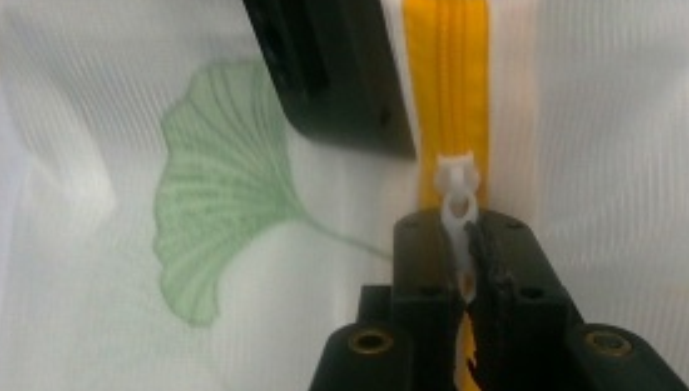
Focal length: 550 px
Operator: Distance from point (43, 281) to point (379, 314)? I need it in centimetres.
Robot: About 8.0 cm.
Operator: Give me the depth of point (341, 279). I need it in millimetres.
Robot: Maybe 103 mm.
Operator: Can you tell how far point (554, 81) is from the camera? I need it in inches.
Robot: Roughly 4.3 in.
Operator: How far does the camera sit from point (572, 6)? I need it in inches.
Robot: Around 4.2 in.
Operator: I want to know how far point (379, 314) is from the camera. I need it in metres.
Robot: Maybe 0.078 m.
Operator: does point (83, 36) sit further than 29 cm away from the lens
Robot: nope
